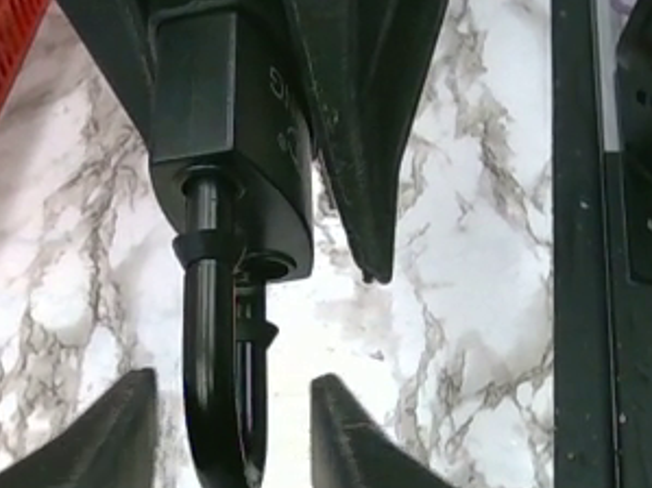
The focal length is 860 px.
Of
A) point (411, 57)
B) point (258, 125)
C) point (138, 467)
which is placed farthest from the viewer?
point (411, 57)

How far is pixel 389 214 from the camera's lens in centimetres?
19.2

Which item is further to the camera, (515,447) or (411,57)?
(515,447)

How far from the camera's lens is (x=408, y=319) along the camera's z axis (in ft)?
1.85

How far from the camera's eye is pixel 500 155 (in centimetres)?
63.6

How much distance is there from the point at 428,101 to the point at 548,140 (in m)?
0.10

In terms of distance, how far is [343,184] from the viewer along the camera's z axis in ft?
0.59

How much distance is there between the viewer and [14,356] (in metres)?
0.56

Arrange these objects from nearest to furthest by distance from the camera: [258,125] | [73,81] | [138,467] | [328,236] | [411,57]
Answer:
[138,467] < [258,125] < [411,57] < [328,236] < [73,81]

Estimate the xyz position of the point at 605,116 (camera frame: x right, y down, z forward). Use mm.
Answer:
(205, -94, 651)

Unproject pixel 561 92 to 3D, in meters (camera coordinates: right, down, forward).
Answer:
(0.178, -0.114, 0.668)

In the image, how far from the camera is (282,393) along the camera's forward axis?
21.21 inches

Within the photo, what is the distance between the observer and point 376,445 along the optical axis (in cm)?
10.8

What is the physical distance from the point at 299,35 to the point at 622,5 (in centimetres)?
61.6

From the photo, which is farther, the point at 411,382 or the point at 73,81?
the point at 73,81

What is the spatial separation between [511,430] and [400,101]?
0.36m

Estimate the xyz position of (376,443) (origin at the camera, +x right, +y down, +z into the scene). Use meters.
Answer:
(0.006, 0.026, 0.109)

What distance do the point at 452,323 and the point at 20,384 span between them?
28.8cm

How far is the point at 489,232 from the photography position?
598 millimetres

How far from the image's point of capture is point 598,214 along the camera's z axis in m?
0.60

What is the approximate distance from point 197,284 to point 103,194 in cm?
52.4

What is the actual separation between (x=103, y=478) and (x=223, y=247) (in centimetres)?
5.2

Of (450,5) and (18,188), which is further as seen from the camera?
(450,5)
